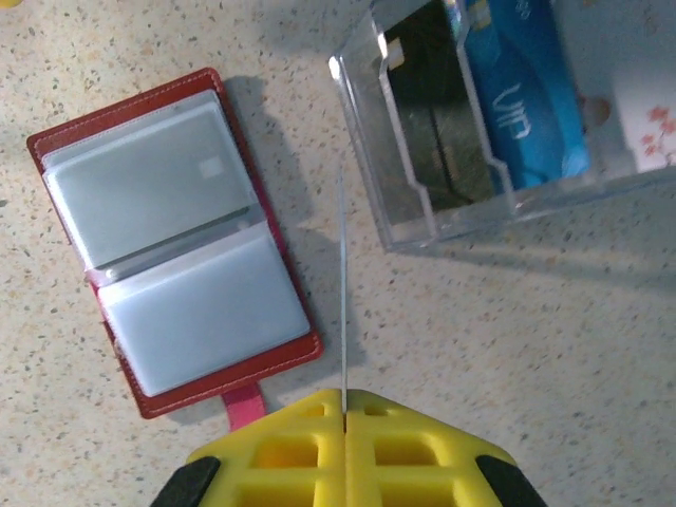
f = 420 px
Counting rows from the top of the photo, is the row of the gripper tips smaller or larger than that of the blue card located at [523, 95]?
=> larger
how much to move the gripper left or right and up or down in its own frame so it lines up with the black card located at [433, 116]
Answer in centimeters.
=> right: 3.9, up: 4.8
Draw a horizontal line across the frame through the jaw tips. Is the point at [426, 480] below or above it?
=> below
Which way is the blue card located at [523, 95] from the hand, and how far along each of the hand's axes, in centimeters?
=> right: 7.3, up: 5.7, forward: 11.2
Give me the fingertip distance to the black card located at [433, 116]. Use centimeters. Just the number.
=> 13.5
